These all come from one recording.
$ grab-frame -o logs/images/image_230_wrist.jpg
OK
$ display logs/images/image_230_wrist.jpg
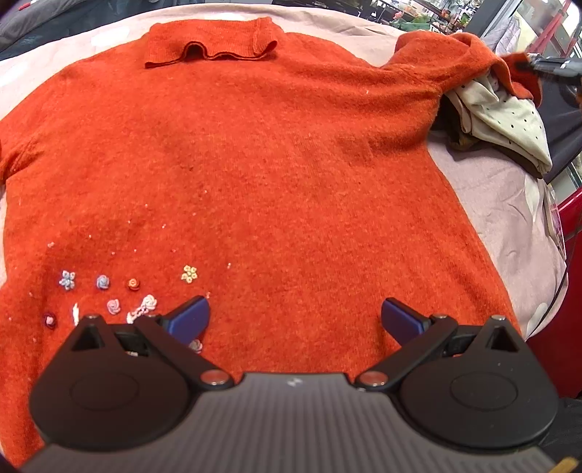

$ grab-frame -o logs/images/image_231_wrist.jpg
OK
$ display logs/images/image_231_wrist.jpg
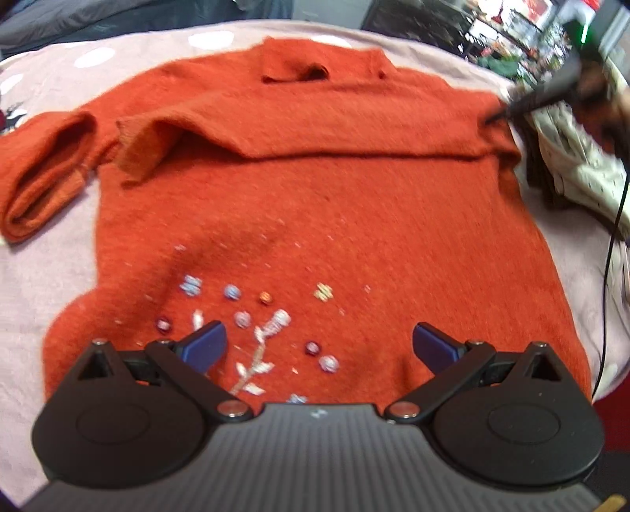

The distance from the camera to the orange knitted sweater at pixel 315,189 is 22.6 centimetres.
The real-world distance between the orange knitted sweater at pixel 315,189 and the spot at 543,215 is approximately 28.3 centimetres.
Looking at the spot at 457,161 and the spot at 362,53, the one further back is the spot at 362,53.
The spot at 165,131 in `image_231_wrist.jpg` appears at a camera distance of 20.2 centimetres.
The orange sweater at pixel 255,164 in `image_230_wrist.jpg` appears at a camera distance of 20.3 centimetres.
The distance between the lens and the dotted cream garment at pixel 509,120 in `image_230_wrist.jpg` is 23.9 centimetres.
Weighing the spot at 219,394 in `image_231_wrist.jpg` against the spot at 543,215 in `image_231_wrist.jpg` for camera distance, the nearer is the spot at 219,394 in `image_231_wrist.jpg`.
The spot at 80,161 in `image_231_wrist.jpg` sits 17.7 centimetres from the camera.
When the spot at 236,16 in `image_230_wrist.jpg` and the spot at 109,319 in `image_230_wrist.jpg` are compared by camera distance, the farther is the spot at 236,16 in `image_230_wrist.jpg`.
